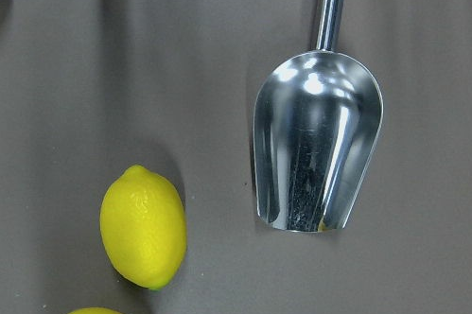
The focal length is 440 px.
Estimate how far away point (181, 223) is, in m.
0.33
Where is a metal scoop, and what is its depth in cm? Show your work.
Position in the image: (318, 109)
Edges: (279, 66), (381, 100)
Size in pixels = sqrt((381 - 279)**2 + (100 - 66)**2) = 108 px
True size ~ 8.0 cm
Depth = focal length * true size / size in pixels = 440 * 8.0 / 108 = 32.6 cm
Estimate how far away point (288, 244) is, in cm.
36.4
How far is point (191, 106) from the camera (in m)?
0.37
